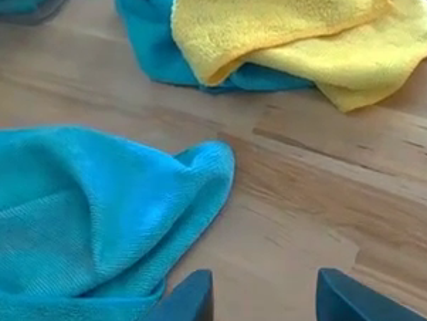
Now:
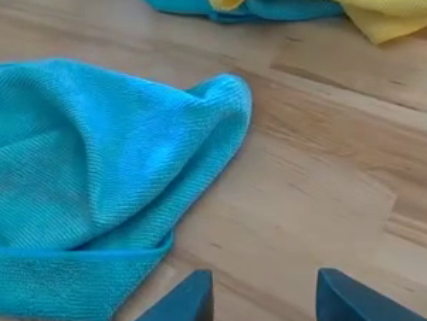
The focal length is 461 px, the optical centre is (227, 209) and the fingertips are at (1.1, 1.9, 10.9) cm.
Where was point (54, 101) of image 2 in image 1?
[63, 165]
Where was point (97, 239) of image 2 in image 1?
[99, 287]
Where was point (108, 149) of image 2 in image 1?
[109, 208]
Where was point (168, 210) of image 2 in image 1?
[160, 262]
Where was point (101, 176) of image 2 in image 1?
[102, 232]
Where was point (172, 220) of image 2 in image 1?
[163, 271]
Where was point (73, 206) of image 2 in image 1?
[78, 258]
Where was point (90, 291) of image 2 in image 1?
out of view
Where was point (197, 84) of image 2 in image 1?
[187, 149]
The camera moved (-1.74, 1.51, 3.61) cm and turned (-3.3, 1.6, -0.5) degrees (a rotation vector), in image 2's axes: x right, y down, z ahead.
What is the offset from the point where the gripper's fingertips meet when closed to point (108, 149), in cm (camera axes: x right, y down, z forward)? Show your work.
Same point in image 1: (109, 208)
Lens distortion: small
Corrected for the turn = (109, 208) rotated by (3.3, -1.6, 0.5) degrees = (95, 180)
Parallax in y = 180 - 149 = 31 px
Pixels from centre = 180 - 209 = -29 px
Depth = (focal length * move down - pixels from centre * move ahead) / parallax = (461 * 1.51 - (-29) * 3.61) / 31 = (696.11 - (-104.69)) / 31 = 800.8 / 31 = 25.8 cm
Right of the camera = (x - centre x) * depth / focal length = (108 - 227) * 25.8 / 461 = -6.7 cm
Down from the camera = (y - centre y) * depth / focal length = (149 - 209) * 25.8 / 461 = -3.4 cm
Offset = (right, down, depth) - fingertips = (-6.7, -3.4, 25.8) - (1.1, 1.9, 10.9) = (-7.8, -5.3, 14.9) cm
Is that point where the fingertips would close? no
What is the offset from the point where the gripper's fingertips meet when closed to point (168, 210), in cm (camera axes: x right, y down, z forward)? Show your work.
Same point in image 1: (160, 262)
Lens distortion: small
Corrected for the turn = (160, 262) rotated by (3.3, -1.6, 0.5) degrees = (147, 235)
Parallax in y = 235 - 210 = 25 px
Pixels from centre = 235 - 209 = 26 px
Depth = (focal length * move down - pixels from centre * move ahead) / parallax = (461 * 1.51 - 26 * 3.61) / 25 = (696.11 - 93.86) / 25 = 602.25 / 25 = 24.1 cm
Right of the camera = (x - centre x) * depth / focal length = (168 - 227) * 24.1 / 461 = -3.1 cm
Down from the camera = (y - centre y) * depth / focal length = (210 - 209) * 24.1 / 461 = 0.1 cm
Offset = (right, down, depth) - fingertips = (-3.1, 0.1, 24.1) - (1.1, 1.9, 10.9) = (-4.2, -1.8, 13.2) cm
Is that point where the fingertips would close? no
